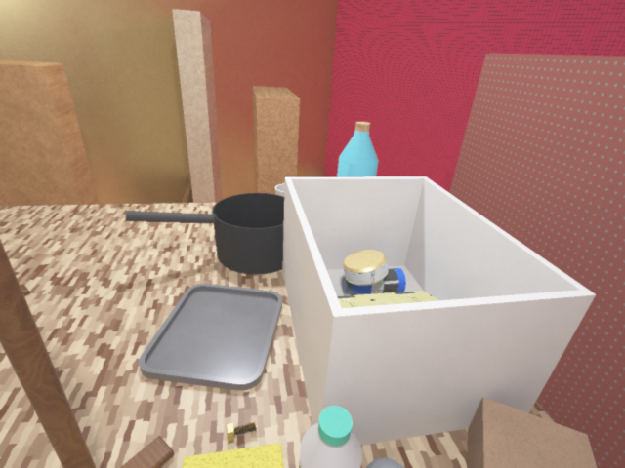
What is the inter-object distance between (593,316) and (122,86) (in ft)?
8.673

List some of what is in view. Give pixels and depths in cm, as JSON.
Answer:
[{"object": "tray", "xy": [215, 337], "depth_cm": 57.8}, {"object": "bolt", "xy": [240, 429], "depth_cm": 43.1}, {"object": "pot", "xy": [237, 241], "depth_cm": 71.4}, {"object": "can", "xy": [365, 267], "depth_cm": 63.0}]

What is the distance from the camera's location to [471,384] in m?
0.418

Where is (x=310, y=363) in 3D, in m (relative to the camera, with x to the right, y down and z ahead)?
(-0.003, 0.174, 0.460)

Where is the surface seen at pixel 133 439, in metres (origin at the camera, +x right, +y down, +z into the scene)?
(-0.223, 0.256, 0.426)

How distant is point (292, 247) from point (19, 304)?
399 mm

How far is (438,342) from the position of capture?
0.369m

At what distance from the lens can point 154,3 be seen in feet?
7.229

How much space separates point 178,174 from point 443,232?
2.528 meters

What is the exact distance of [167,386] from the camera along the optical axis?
0.494 meters

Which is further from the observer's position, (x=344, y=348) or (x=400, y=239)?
(x=400, y=239)

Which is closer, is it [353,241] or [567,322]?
[567,322]

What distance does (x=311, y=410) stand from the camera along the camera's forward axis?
465 millimetres

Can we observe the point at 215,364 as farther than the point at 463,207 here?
No

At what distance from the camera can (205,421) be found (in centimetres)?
45.1

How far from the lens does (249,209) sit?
0.880m

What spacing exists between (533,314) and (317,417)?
0.276 meters

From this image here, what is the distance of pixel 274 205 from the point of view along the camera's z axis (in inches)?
34.51
